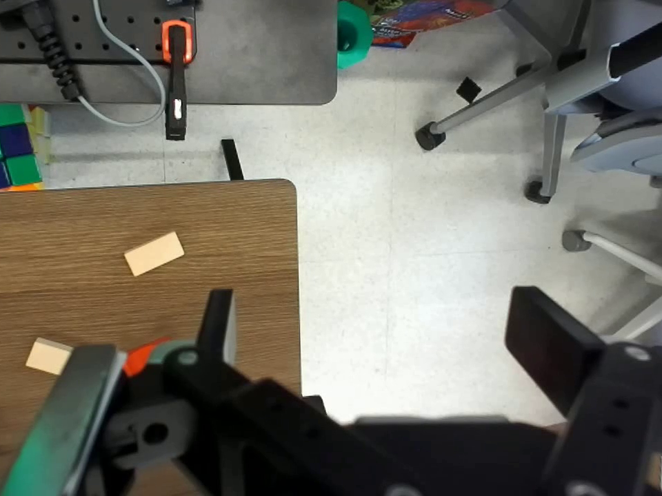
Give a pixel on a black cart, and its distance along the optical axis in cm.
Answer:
[261,55], 55.0 cm

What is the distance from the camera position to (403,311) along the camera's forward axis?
5.104ft

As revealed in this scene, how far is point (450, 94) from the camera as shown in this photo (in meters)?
1.461

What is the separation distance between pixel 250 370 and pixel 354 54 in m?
0.761

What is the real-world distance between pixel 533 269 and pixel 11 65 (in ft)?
5.059

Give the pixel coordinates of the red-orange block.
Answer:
(142,357)

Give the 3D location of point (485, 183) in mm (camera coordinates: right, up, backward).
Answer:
(458, 192, -1555)

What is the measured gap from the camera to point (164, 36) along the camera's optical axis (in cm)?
50.5

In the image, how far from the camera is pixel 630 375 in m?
0.108

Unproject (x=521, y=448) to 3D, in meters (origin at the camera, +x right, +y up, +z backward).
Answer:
(0.033, -0.035, -0.092)

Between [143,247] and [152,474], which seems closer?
[143,247]

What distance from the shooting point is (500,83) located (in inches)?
59.09

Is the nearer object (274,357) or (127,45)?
(127,45)

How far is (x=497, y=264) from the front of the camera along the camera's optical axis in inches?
63.91

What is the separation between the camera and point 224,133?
4.259ft

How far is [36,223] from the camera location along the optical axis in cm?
51.0

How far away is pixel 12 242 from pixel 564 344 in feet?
1.782

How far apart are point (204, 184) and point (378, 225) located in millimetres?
961
